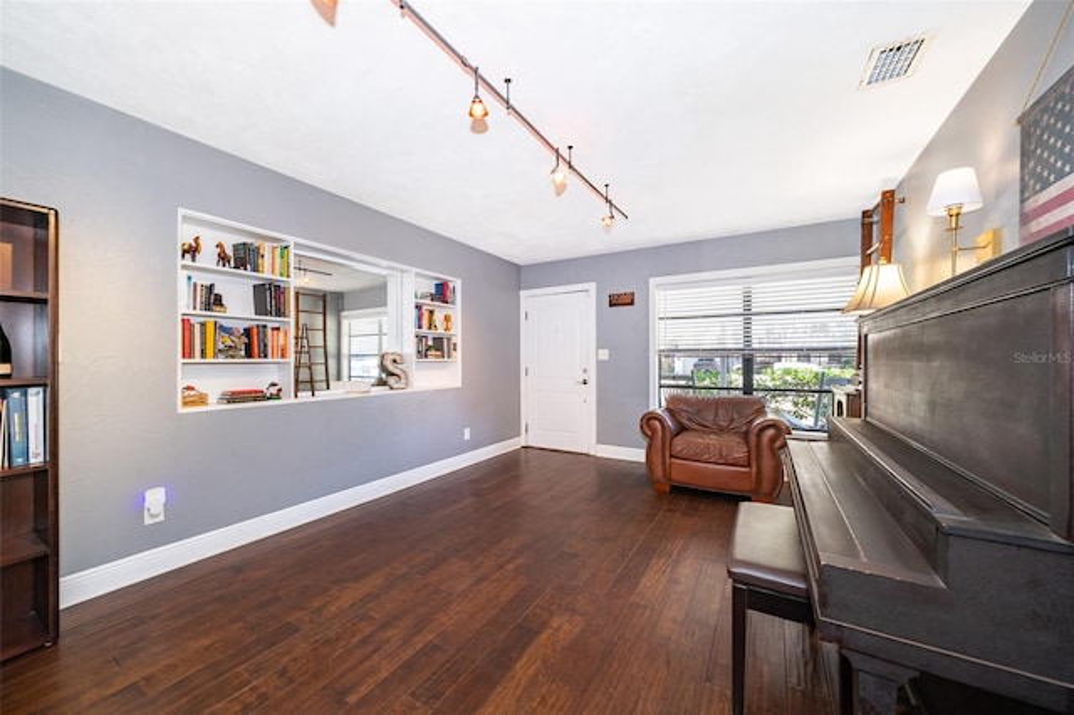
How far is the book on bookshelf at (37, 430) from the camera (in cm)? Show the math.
Edge pixels: (35, 386), (37, 464)
Physical size: about 33.4 cm
Size in the image = sqrt((37 - 35)^2 + (464 - 386)^2) = 78 px
Focal length: about 400 px
Depth = focal length * physical size / size in the image = 400 * 33.4 / 78 = 171.3 cm
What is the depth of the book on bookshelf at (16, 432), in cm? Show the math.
Edge pixels: (16, 388), (17, 466)
Physical size: about 33.2 cm
Size in the image = sqrt((17 - 16)^2 + (466 - 388)^2) = 78 px
Depth = focal length * physical size / size in the image = 400 * 33.2 / 78 = 170.3 cm
